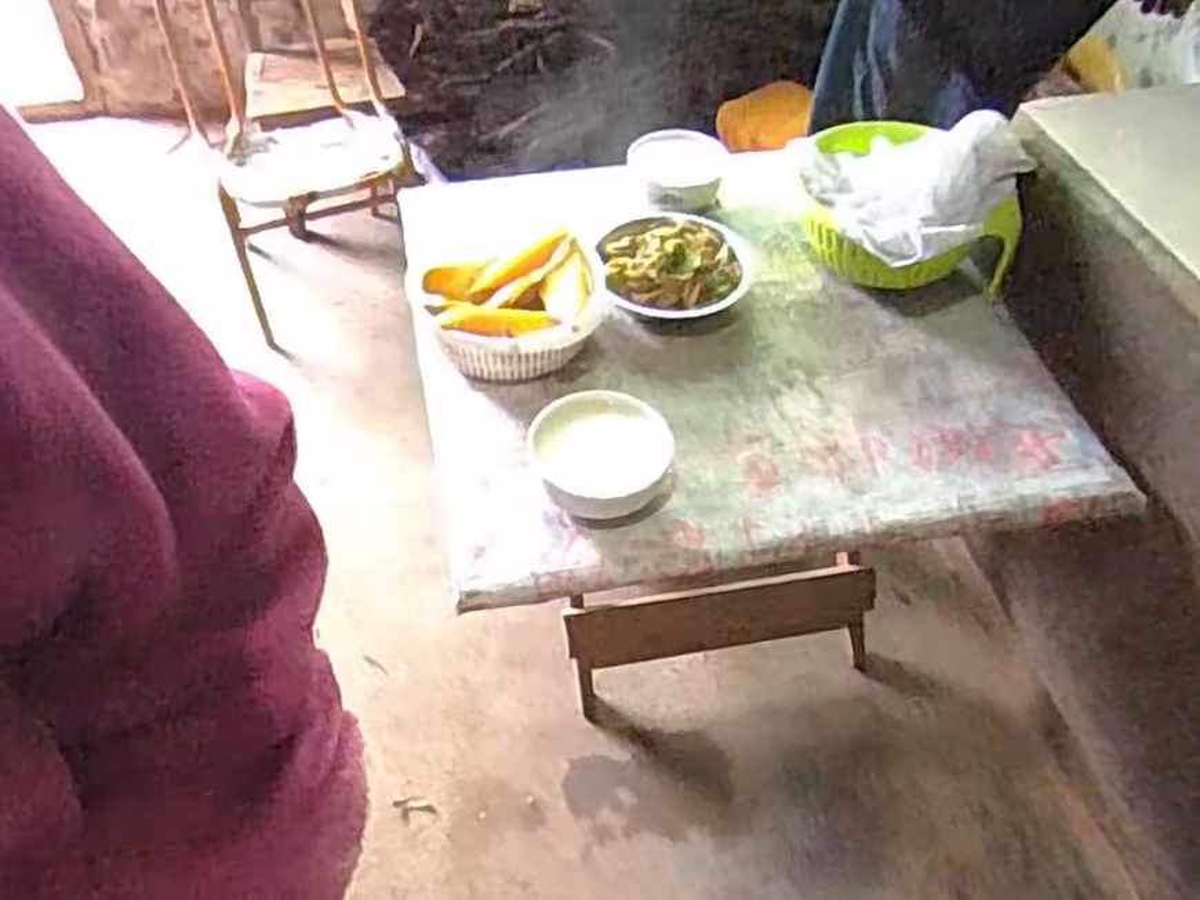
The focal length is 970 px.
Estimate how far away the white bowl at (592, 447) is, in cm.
93.1
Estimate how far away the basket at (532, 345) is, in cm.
104.3
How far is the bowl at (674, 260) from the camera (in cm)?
110.8
